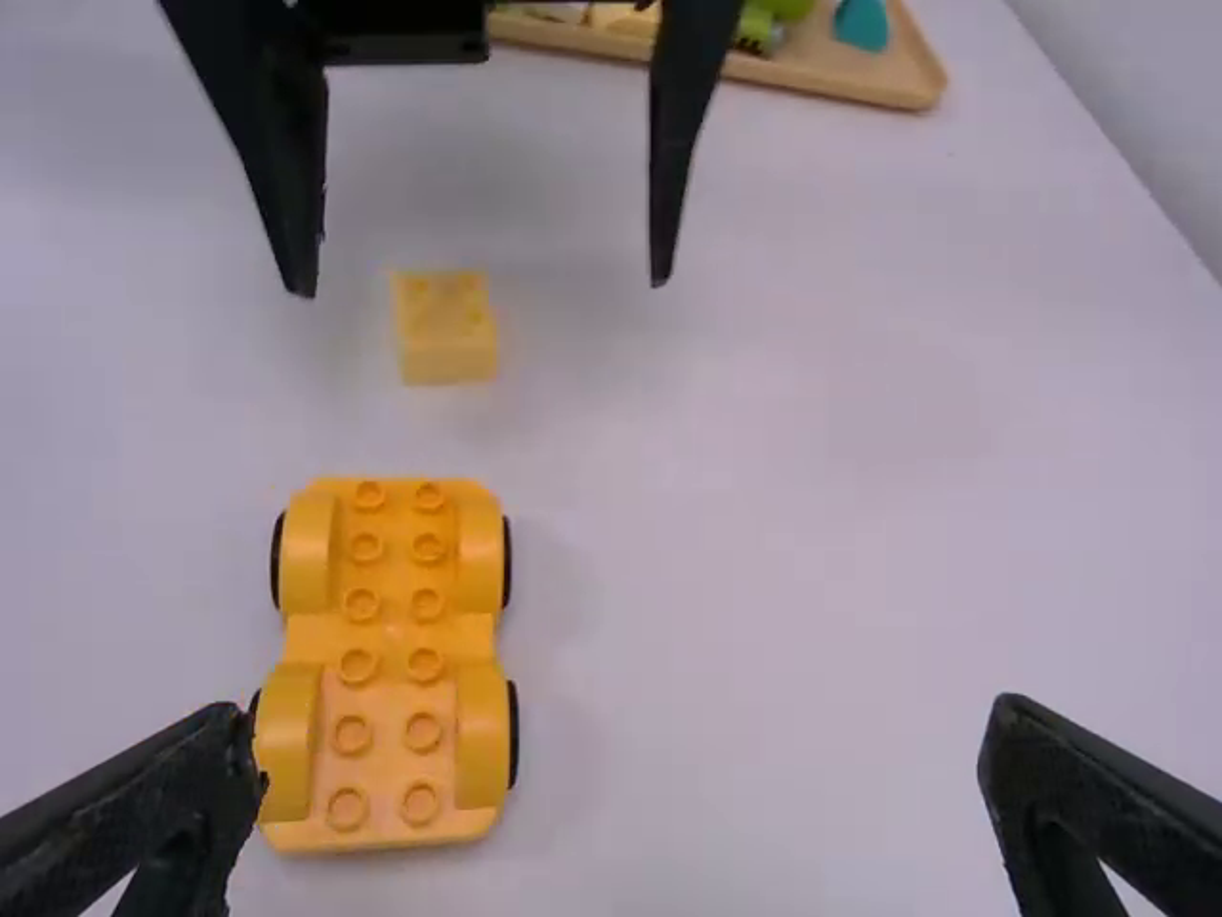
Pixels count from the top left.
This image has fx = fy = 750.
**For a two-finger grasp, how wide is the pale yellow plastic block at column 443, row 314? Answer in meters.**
0.032 m

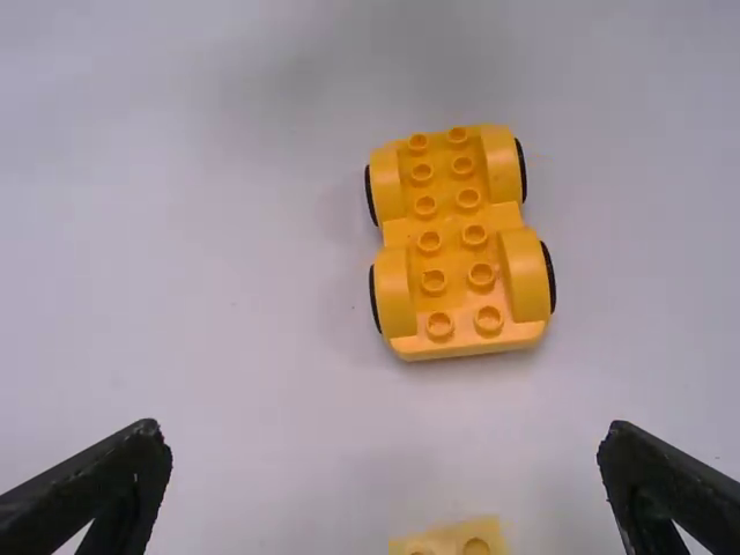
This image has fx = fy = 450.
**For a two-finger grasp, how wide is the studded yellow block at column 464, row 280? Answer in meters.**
0.050 m

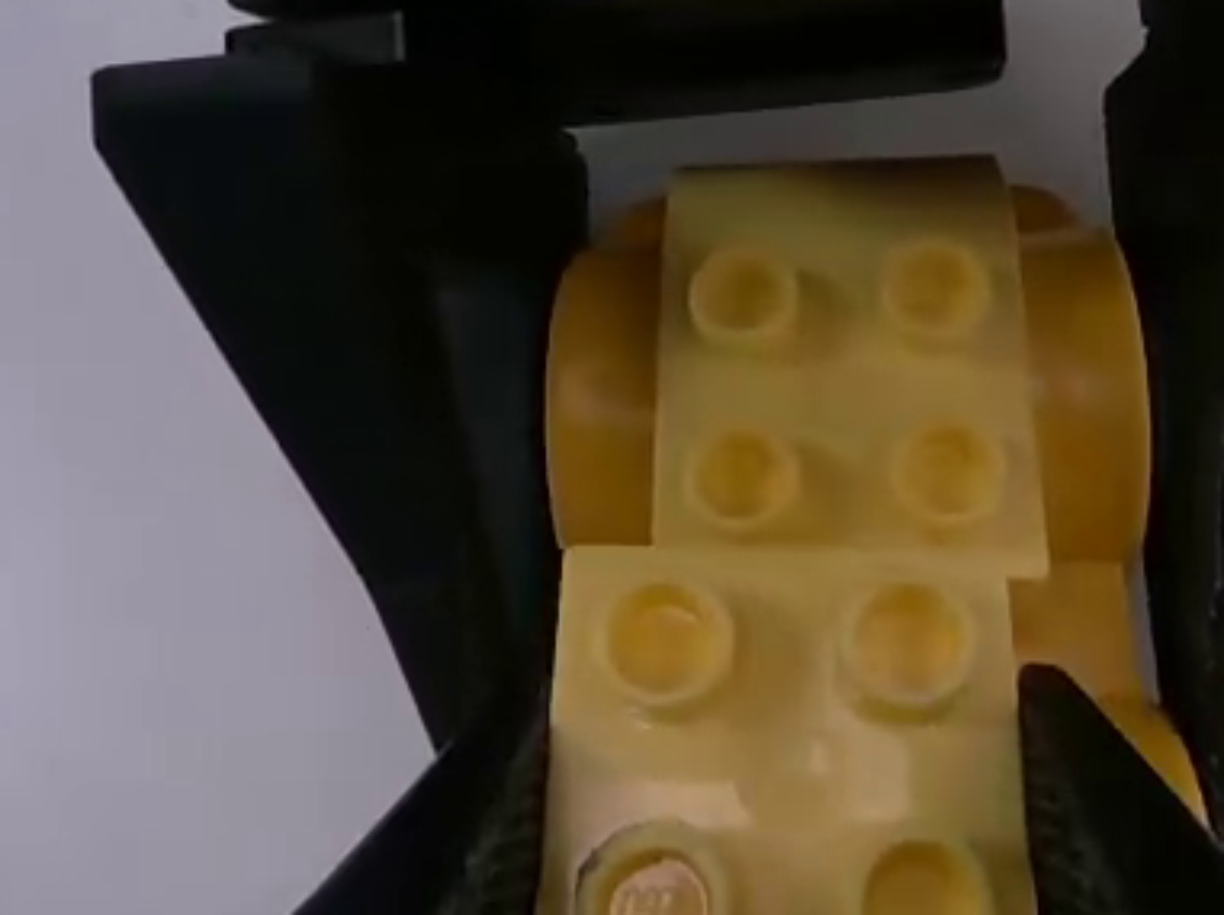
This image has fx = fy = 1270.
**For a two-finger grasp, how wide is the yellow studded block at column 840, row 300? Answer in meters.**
0.030 m

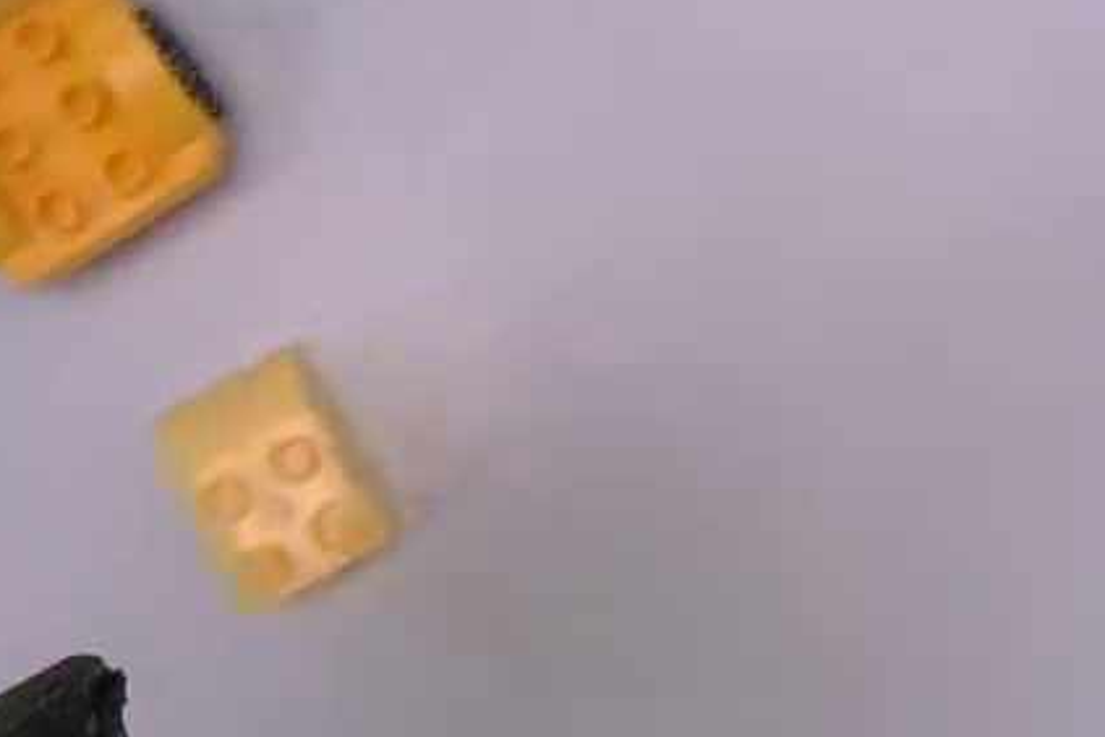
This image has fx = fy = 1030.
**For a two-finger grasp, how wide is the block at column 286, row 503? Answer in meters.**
0.033 m

